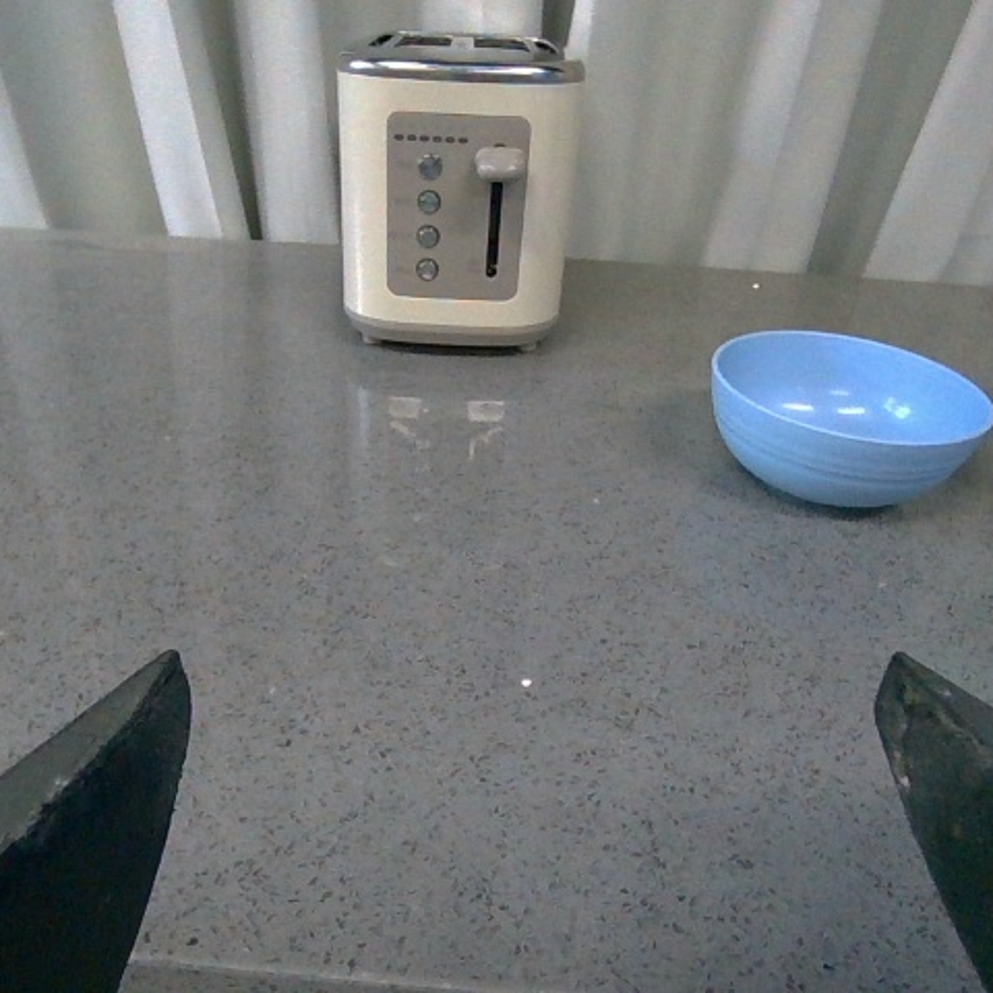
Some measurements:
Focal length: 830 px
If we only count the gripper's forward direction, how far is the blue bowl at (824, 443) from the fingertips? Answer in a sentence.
Looking down the gripper's axis, the fingertips are behind the blue bowl by 256 mm.

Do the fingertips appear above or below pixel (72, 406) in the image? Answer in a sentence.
The fingertips appear below pixel (72, 406) in the image.

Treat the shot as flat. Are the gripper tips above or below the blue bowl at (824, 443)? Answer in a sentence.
The gripper tips appear below the blue bowl at (824, 443) in the shot.

